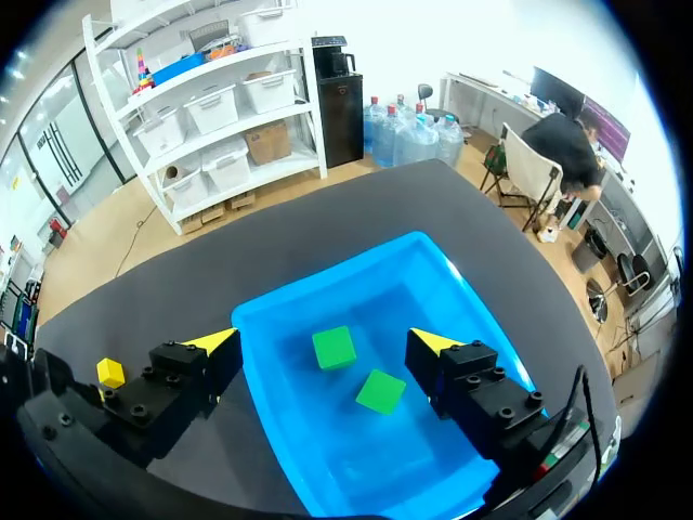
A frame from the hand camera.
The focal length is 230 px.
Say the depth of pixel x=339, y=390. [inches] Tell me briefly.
The camera is separated from pixel x=339, y=390 by 6.8 inches.
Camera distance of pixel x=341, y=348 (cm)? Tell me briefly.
Pixel x=341, y=348 is at a depth of 16.9 centimetres.
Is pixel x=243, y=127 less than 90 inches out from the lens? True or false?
True.
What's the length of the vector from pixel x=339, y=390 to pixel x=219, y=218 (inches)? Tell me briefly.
As the crow flies, pixel x=339, y=390 to pixel x=219, y=218 is 59.2 inches.
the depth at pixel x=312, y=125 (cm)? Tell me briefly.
Relative to the camera, pixel x=312, y=125 sits at a depth of 133.4 centimetres.
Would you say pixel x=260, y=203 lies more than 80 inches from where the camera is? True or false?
False.
